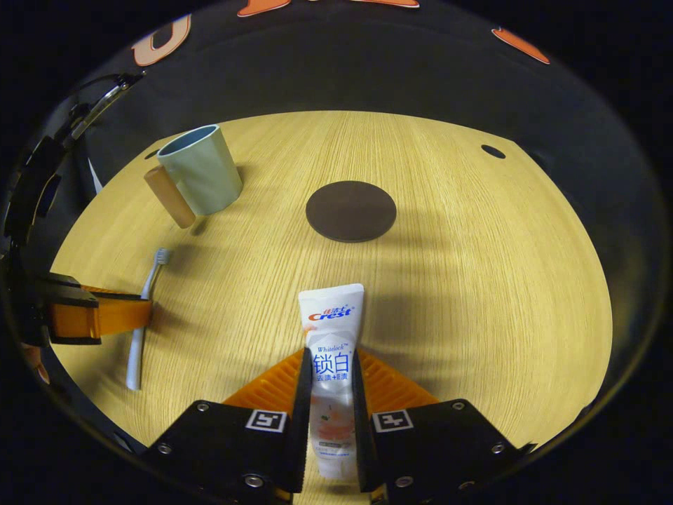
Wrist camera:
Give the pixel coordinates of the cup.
(x=202, y=172)
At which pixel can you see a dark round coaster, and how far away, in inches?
(x=351, y=210), 8.1 inches
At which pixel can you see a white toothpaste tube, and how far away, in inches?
(x=330, y=330), 5.5 inches
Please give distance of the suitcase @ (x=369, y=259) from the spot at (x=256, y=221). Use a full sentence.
There isn't a suitcase in this view.
